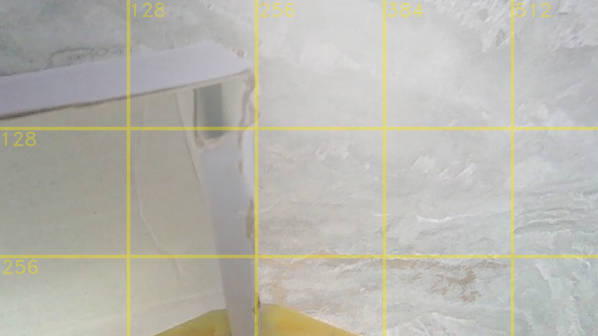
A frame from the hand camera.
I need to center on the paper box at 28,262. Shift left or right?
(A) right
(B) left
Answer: (B)
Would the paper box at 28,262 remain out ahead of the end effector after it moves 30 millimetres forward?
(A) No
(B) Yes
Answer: (A)
